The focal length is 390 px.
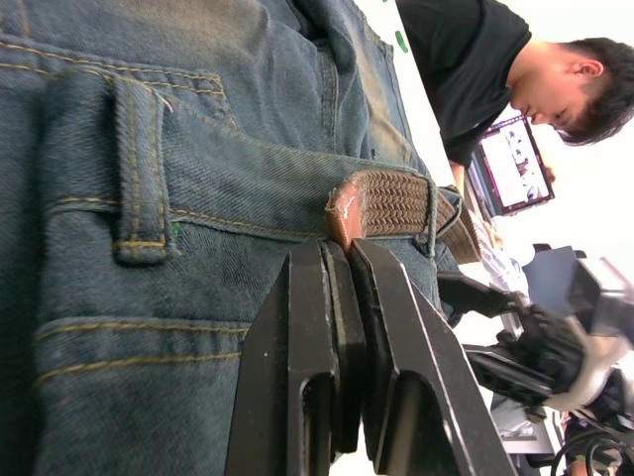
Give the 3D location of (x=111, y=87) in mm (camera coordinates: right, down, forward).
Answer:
(-53, -39, 101)

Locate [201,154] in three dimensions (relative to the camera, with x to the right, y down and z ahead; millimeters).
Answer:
(-34, -25, 120)

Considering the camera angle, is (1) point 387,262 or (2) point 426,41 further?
(2) point 426,41

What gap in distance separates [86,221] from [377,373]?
69mm

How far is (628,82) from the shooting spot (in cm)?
86.8

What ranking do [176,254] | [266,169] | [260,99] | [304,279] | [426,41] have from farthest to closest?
[426,41], [260,99], [266,169], [176,254], [304,279]

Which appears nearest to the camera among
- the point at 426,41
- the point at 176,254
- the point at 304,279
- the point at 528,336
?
the point at 304,279

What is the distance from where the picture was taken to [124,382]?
3.14 inches

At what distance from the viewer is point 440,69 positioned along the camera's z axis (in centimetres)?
89.9

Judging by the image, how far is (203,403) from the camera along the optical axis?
94 mm

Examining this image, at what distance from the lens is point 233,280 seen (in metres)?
0.112

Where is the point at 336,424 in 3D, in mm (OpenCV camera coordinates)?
(4, 30, 63)

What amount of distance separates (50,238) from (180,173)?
36mm

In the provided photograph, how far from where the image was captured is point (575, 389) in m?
0.250

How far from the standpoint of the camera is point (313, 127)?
232 mm

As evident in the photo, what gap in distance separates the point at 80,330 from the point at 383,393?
0.194 ft

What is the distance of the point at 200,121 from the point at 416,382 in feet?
0.361

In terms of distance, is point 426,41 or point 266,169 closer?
point 266,169

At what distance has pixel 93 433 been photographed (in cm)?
7.3

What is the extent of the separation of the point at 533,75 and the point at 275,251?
1.027m

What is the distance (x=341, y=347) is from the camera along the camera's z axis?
62 mm

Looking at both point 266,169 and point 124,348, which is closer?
point 124,348

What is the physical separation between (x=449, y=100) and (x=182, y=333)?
96.4cm
